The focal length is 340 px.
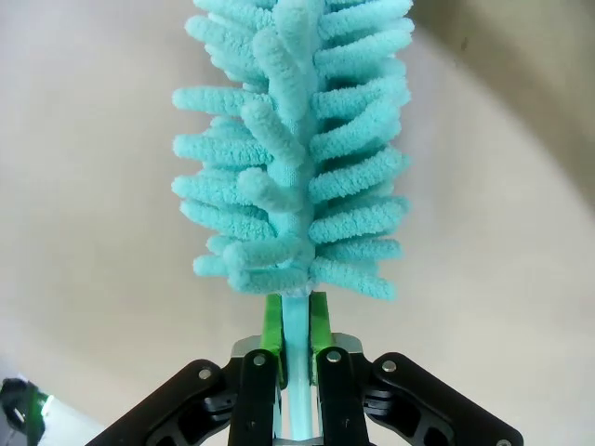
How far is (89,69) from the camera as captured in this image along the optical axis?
159 mm

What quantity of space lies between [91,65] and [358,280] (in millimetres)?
187

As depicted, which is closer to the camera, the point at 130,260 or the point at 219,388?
the point at 219,388

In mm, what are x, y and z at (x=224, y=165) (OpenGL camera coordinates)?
(-24, 23, -119)

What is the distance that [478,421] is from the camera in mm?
71

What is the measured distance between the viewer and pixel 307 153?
0.374 ft

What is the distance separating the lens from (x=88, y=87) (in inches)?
6.43

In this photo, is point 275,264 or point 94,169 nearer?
point 275,264

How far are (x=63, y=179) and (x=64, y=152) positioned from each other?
0.018 meters

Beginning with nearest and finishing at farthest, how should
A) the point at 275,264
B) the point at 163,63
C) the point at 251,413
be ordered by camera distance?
the point at 251,413
the point at 275,264
the point at 163,63

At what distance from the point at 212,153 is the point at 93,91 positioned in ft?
0.382

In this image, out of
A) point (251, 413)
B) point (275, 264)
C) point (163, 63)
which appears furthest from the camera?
point (163, 63)

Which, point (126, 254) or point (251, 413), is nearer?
point (251, 413)

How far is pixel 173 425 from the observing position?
0.082 m

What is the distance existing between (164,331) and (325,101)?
7.77 inches

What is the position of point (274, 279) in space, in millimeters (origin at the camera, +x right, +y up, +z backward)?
(-5, -17, -116)

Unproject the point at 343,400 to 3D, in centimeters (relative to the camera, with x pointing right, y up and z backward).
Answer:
(1.4, -4.6, -8.3)

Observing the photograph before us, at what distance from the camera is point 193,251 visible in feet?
0.673

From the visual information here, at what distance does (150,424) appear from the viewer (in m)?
0.075

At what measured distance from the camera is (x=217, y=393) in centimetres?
9.4

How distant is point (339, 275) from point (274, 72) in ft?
0.246

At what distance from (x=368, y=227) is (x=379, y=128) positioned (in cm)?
3.5

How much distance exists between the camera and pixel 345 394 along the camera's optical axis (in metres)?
0.085
